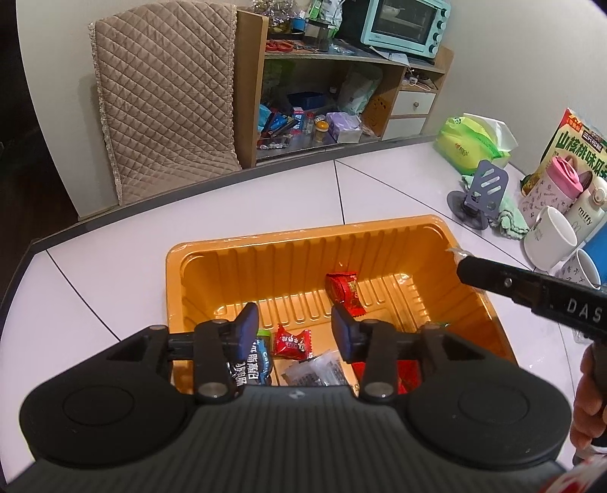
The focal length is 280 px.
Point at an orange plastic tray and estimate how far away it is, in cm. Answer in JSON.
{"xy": [409, 284], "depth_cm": 30.0}
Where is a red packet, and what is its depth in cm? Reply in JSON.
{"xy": [340, 284], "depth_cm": 26.4}
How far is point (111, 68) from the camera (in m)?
0.549
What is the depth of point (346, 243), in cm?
25.4
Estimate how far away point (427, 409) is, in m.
0.049
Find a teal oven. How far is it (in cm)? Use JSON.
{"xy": [409, 26], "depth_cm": 82.6}
